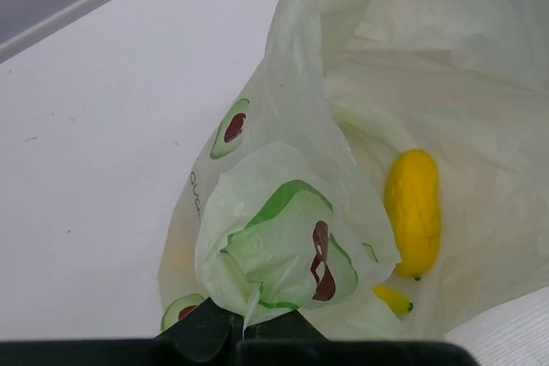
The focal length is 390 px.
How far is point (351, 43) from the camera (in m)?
0.29
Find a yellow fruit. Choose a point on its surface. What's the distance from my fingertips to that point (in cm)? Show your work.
Where the fingertips would meet: pixel (251, 267), depth ≈ 14.9 cm
Yellow fruit: pixel (412, 204), depth ≈ 35.5 cm
Forward = object depth − fingertip depth = 35.5 − 14.9 = 20.6 cm
Right of the fingertips ≈ 13.7 cm
Down from the fingertips ≈ -3.5 cm
Straight-line distance = √(forward² + right² + down²) = √(20.6² + 13.7² + (-3.5)²) = 25.0 cm
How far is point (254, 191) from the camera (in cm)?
10.7
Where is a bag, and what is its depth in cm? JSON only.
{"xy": [459, 68], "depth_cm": 28.4}
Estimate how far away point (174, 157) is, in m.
0.44
